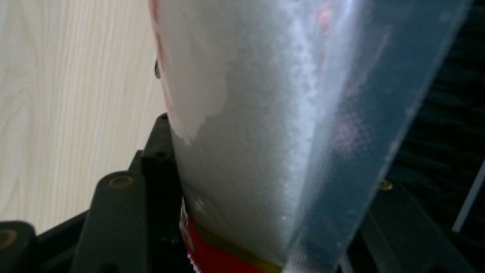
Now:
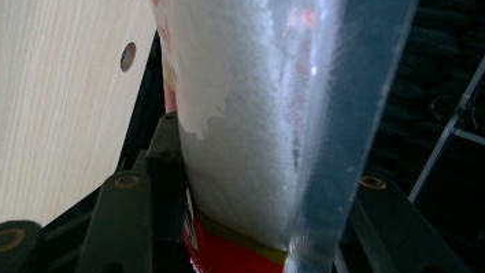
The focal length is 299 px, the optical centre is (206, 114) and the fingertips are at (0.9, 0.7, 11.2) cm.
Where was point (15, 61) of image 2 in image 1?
[57, 73]
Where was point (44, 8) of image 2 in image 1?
[80, 20]
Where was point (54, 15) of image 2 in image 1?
[89, 26]
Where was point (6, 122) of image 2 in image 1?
[52, 135]
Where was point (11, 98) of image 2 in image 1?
[56, 110]
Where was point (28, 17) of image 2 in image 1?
[66, 29]
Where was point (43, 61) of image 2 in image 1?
[82, 72]
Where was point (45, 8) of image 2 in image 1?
[82, 20]
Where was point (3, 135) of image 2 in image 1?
[50, 147]
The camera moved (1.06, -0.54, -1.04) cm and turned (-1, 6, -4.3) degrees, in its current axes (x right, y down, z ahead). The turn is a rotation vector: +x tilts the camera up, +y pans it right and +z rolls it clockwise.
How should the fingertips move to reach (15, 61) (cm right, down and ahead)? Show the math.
Match in image 1: (57, 73)
Lens distortion: small
Without the rotation = (57, 73) rotated by (1, -6, 4.3) degrees = (19, 52)
Parallax in y = 52 − 61 = -9 px, too small to triangulate
Estimated depth ≈ 26.5 cm
Right of the camera ≈ -17.1 cm
Down from the camera ≈ -4.8 cm
Offset = (right, down, depth) − fingertips = (-17.1, -4.8, 26.5) − (0.9, 0.7, 11.2) = (-18.0, -5.5, 15.3) cm
Between the fingers? no
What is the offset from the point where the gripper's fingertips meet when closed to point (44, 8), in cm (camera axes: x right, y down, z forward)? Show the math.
Match in image 1: (80, 20)
Lens distortion: small
Without the rotation = (80, 20) rotated by (1, -6, 4.3) degrees = (49, -2)
Parallax in y = -2 − 8 = -10 px
Pixels from centre = -2 − 114 = -116 px
Depth = (focal length × move down − pixels from centre × move ahead) ÷ parallax = (299 × (-0.54) − (-116) × (-1.04)) ÷ (-10) = (-161.46 − 120.64) ÷ (-10) = -282.1 ÷ (-10) = 28.2 cm
Right of the camera ≈ -15.4 cm
Down from the camera ≈ -10.1 cm
Offset = (right, down, depth) − fingertips = (-15.4, -10.1, 28.2) − (0.9, 0.7, 11.2) = (-16.3, -10.8, 17.0) cm
Between the fingers? no
